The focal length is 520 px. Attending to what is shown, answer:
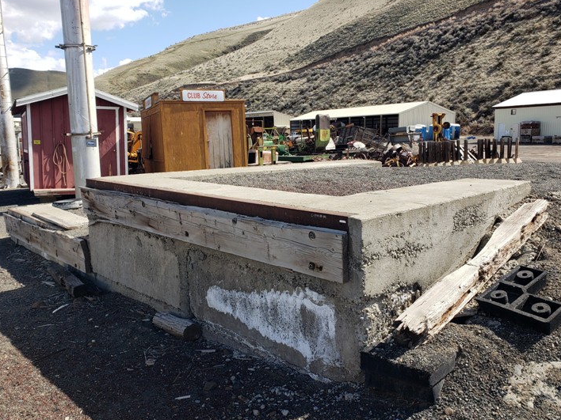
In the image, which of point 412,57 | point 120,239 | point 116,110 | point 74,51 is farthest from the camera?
point 412,57

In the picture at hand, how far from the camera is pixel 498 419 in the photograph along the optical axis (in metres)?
3.10

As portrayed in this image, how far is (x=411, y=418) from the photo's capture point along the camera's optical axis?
3.27 meters

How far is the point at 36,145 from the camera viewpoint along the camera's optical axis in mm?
14199

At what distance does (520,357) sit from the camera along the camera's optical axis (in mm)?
3490

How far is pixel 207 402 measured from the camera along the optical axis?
3889 millimetres

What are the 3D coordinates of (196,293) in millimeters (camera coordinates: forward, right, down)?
(5087, -812, 809)

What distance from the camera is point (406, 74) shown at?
50.3 metres

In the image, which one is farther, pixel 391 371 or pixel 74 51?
pixel 74 51

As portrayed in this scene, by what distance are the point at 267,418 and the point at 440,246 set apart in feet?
6.27

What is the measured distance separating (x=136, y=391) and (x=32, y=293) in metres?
3.30

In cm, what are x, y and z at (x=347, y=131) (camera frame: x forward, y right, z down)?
(3121, 399, -467)

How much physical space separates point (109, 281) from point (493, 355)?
4.69 metres

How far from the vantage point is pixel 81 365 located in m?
4.71

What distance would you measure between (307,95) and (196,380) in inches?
2106

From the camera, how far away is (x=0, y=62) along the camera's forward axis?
19079 millimetres

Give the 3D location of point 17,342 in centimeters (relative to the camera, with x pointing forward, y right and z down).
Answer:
(526, -264, 133)

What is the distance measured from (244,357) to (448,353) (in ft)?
6.00

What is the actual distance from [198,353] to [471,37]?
171 feet

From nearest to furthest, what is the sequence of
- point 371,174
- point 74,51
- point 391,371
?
point 391,371, point 371,174, point 74,51

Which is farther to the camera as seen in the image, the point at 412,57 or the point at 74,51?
the point at 412,57

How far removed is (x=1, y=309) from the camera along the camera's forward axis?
6.21 meters
